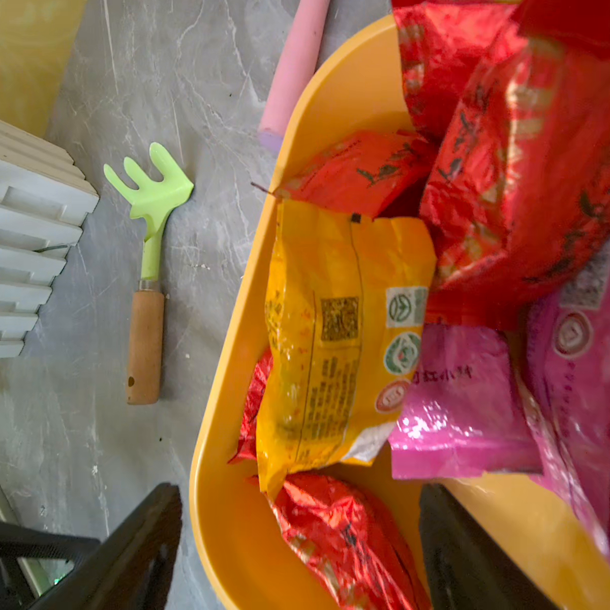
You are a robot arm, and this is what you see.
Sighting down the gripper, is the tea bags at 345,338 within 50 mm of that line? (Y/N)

Y

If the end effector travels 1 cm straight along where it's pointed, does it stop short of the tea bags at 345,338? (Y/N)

Y

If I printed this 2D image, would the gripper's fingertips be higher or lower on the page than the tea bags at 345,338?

lower

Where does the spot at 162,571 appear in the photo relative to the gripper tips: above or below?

below

